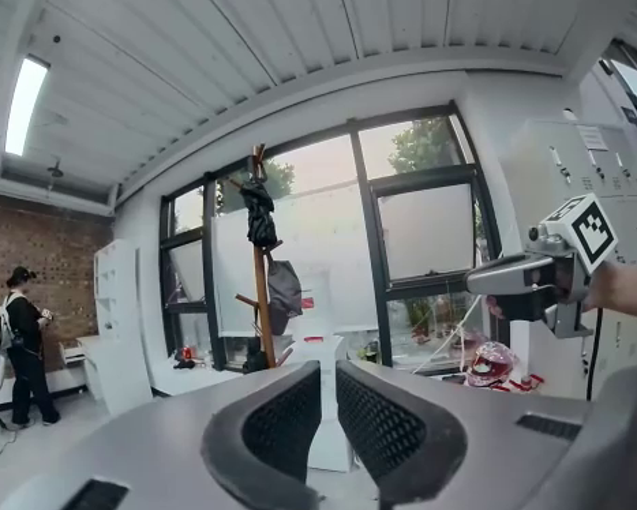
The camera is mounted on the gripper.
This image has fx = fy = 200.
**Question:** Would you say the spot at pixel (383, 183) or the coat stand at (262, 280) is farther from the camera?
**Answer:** the spot at pixel (383, 183)

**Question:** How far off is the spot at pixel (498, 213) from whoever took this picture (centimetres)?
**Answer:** about 115.9 cm

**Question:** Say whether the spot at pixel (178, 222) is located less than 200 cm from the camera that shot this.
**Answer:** no

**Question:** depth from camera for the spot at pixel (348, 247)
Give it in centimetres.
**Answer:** about 163.8 cm

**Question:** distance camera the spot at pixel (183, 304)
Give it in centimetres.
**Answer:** about 221.0 cm

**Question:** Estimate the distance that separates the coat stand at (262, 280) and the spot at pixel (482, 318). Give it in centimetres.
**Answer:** about 175.9 cm

